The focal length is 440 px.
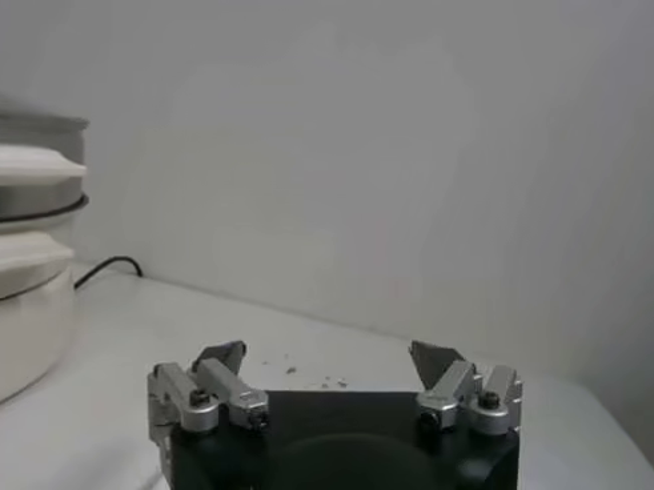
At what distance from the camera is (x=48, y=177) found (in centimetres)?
27.9

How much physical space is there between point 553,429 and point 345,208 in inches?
13.06

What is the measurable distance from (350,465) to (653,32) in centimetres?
55.4

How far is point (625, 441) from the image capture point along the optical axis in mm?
437

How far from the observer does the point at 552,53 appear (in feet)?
1.602

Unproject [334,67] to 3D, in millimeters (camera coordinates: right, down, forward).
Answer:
(9, -220, 541)

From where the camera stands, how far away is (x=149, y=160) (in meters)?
0.618

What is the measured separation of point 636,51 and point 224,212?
1.688ft

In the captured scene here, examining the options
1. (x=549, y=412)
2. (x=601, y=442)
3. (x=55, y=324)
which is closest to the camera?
(x=55, y=324)

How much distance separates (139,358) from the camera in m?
0.428

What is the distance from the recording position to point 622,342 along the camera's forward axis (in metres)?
0.529

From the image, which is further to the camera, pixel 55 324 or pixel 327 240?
pixel 327 240

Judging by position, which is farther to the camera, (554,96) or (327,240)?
(327,240)

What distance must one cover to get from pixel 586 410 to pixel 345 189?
0.371 meters

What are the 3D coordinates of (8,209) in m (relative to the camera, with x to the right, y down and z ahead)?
(-0.215, -0.024, 0.284)

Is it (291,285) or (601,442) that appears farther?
(291,285)

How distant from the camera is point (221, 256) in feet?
2.036

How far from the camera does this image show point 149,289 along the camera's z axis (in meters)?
0.608

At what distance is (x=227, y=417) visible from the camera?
0.150m

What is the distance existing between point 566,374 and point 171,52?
0.665 m

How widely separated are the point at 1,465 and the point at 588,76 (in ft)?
2.073

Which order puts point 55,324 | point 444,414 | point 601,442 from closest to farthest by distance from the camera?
1. point 444,414
2. point 55,324
3. point 601,442

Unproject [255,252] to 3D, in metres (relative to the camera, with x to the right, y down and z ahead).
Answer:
(-0.101, 0.010, 0.608)
